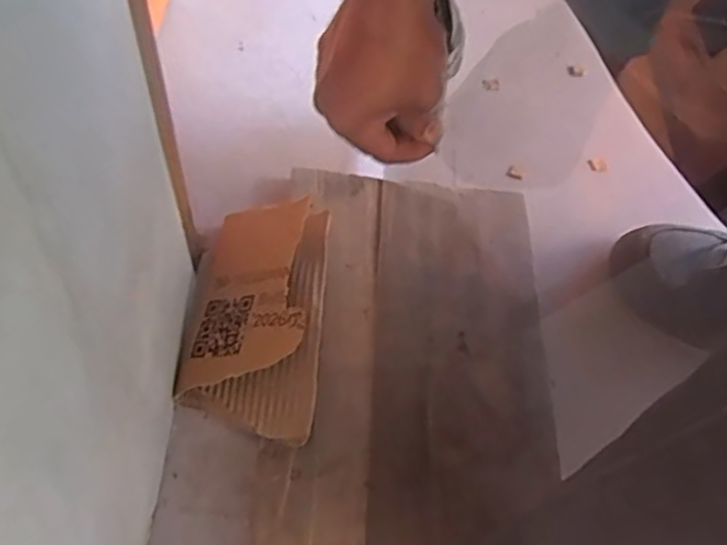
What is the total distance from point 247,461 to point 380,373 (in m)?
0.119

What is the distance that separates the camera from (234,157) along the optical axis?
647mm

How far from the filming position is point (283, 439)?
1.590ft

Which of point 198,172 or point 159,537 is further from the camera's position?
point 198,172

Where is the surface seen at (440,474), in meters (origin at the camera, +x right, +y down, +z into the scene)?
(0.056, 0.148, 0.490)

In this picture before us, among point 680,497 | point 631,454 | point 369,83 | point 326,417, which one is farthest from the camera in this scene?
point 326,417

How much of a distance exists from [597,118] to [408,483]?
457 mm

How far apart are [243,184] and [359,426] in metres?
0.263

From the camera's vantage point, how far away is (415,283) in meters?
0.566

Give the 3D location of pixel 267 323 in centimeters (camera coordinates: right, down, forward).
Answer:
(-7.1, 3.8, 49.3)

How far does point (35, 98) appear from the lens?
0.252 m

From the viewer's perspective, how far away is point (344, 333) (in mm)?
548

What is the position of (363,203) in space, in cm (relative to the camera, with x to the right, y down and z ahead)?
(0.0, -6.4, 61.8)

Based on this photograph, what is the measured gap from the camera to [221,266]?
1.833ft

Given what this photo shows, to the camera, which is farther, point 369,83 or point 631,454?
point 369,83

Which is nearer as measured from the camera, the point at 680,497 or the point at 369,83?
the point at 680,497

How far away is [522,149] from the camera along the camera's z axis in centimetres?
69.9

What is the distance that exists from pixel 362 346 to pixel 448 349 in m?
0.071

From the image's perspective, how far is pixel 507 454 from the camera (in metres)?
0.504

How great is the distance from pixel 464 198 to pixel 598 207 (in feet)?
0.429

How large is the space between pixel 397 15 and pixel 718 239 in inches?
14.77

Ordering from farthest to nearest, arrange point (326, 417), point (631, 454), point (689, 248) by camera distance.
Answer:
point (689, 248)
point (326, 417)
point (631, 454)

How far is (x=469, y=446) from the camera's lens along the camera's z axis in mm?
506
